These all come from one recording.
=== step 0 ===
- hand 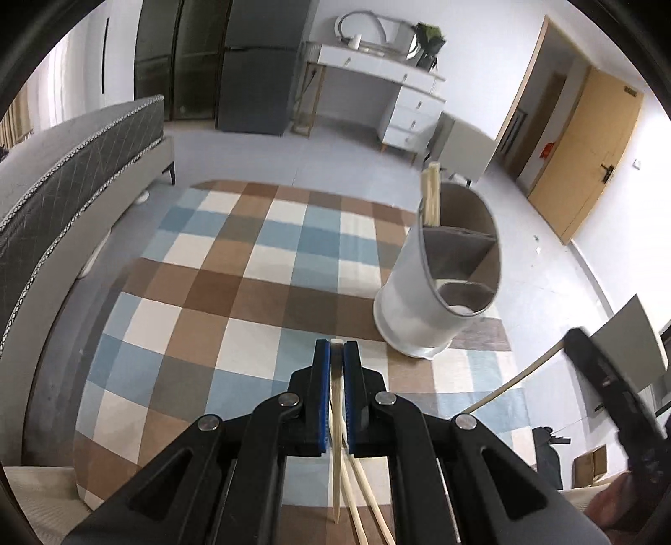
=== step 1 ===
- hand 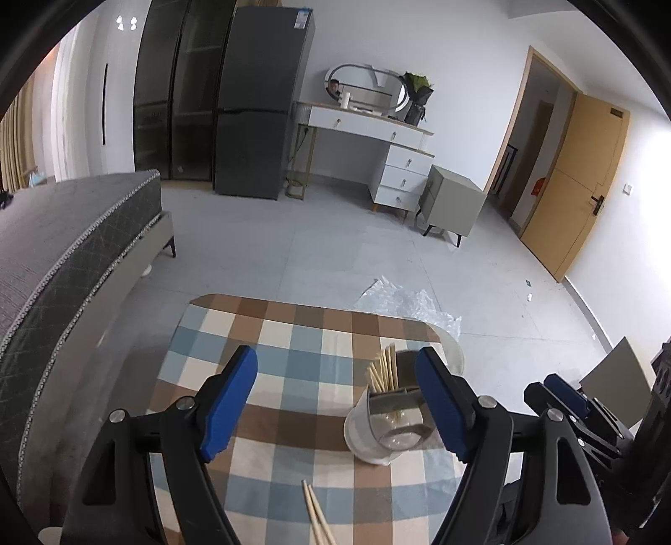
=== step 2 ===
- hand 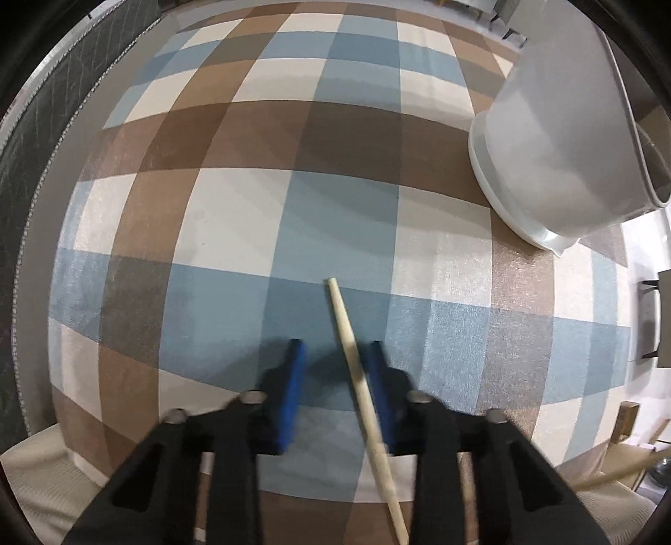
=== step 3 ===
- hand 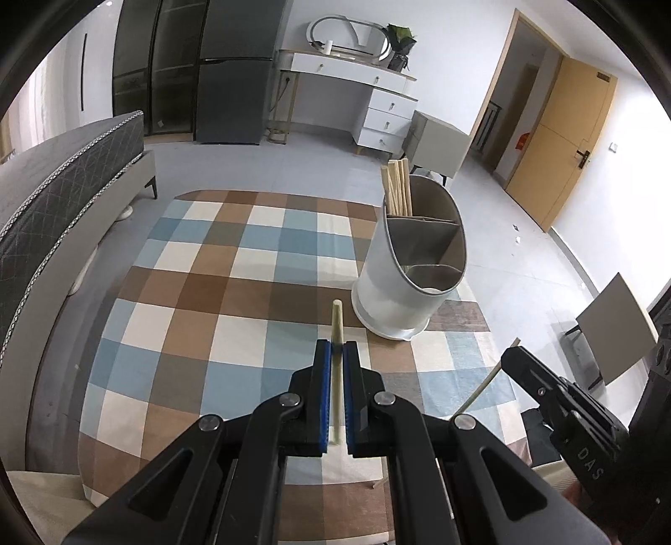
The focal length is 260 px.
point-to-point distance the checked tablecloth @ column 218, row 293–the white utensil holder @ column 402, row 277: 23.0 cm.
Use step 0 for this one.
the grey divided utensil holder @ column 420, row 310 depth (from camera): 23.6 cm.
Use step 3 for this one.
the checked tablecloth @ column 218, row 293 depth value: 31.6 cm.
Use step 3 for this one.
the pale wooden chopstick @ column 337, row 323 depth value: 12.5 cm.
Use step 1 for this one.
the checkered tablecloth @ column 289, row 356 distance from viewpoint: 47.0 cm.
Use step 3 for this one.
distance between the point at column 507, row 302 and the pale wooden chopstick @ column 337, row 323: 122.0 cm.
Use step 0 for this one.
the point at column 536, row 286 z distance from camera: 113.7 cm.
